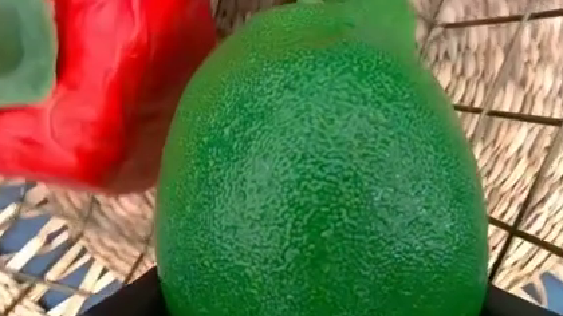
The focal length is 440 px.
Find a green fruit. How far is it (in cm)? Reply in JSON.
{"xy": [322, 221], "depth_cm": 6.6}
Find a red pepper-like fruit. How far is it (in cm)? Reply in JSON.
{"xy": [56, 118], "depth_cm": 8.5}
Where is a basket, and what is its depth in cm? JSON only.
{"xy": [554, 38], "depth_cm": 15.6}
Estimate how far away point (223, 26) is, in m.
0.153
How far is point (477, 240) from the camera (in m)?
0.073
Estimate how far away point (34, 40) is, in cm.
8.2
